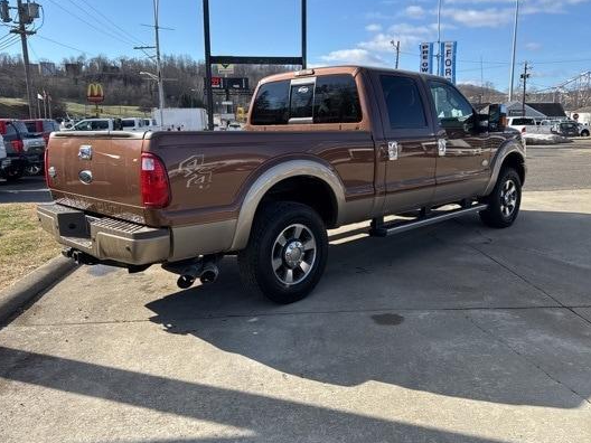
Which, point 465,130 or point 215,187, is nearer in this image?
point 215,187

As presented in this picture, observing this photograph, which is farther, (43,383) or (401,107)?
(401,107)

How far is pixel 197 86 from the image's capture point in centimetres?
4487

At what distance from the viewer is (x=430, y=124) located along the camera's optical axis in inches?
231

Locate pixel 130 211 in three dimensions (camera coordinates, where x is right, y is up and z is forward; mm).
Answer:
(-1208, 71, 3899)

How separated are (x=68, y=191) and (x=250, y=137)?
1.69 m

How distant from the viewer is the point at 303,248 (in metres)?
4.69

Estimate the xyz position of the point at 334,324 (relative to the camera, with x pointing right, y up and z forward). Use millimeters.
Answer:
(309, -823, 4205)

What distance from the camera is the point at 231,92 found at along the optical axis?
1289 centimetres

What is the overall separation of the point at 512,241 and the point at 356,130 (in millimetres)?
3148

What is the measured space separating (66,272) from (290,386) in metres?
3.53

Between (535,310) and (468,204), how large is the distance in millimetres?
2891

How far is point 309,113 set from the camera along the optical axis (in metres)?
5.70

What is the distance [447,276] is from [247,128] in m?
2.97

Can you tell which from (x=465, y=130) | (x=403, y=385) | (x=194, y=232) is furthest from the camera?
(x=465, y=130)

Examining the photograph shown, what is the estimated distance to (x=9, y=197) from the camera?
12.5m

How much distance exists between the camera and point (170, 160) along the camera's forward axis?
366 cm

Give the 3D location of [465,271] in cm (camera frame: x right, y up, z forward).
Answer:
(181, -53, 558)

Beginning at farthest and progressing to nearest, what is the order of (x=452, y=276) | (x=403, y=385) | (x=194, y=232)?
(x=452, y=276) > (x=194, y=232) > (x=403, y=385)

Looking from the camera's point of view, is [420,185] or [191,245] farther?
[420,185]

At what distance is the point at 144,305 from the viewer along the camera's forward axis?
15.6 ft

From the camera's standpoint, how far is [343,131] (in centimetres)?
489

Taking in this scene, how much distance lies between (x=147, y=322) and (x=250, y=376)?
132 centimetres
